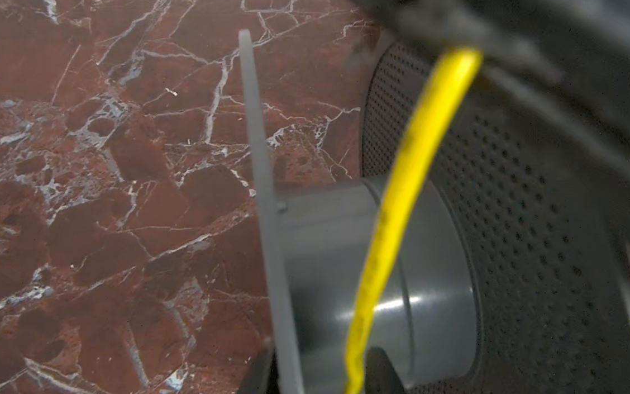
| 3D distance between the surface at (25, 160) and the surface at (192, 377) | 7.8 inches |
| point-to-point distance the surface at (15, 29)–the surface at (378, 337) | 15.7 inches |
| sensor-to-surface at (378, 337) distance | 5.1 inches |
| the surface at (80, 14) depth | 13.4 inches |
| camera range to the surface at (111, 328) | 9.9 inches |
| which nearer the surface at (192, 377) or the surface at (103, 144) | the surface at (192, 377) |
